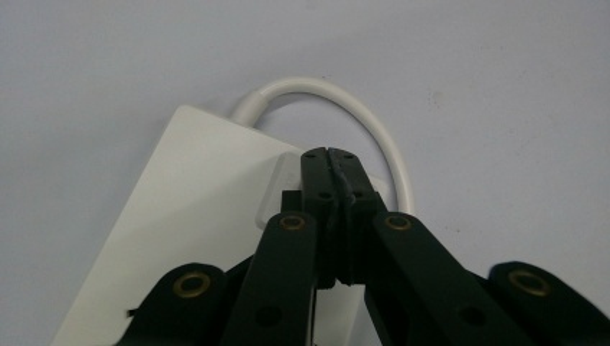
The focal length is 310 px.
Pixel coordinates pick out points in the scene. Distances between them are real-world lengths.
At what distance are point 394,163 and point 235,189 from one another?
7.2cm

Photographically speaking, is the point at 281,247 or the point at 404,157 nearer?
the point at 281,247

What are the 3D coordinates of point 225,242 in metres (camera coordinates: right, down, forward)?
(-0.027, 0.023, 0.105)

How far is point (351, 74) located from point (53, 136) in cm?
13.6

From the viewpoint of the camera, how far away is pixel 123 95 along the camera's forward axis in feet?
0.45

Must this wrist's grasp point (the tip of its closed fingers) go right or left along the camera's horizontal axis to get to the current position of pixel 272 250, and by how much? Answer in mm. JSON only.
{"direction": "left", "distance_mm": 17}

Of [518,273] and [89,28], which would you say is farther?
[89,28]

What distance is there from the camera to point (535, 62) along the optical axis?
0.17m

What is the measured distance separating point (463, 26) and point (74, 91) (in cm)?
20.0

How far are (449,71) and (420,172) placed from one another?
0.06 metres

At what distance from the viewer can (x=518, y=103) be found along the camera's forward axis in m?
0.17

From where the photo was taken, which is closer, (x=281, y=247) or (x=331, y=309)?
(x=281, y=247)

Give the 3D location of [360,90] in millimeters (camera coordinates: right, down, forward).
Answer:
(27, -41, 154)

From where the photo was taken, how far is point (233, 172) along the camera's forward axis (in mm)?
111

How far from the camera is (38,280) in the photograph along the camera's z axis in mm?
115

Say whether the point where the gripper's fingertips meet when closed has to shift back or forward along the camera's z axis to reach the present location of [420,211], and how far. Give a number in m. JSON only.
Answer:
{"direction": "forward", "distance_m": 0.031}

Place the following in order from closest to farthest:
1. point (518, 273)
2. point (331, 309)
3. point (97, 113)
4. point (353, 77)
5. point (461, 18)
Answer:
point (518, 273) < point (331, 309) < point (97, 113) < point (353, 77) < point (461, 18)

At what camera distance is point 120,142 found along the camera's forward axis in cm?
13.3

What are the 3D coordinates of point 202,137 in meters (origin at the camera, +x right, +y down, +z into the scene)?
(-0.037, -0.013, 0.113)

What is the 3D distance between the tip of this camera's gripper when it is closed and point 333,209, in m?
0.03

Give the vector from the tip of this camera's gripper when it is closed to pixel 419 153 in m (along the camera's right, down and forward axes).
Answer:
(0.045, -0.011, 0.038)

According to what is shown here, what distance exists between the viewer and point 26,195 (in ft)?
0.40

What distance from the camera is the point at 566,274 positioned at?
0.14 meters

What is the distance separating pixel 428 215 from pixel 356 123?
54 millimetres

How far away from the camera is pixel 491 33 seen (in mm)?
176

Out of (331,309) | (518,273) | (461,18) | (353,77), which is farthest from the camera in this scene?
(461,18)

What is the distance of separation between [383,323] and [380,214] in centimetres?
2.5
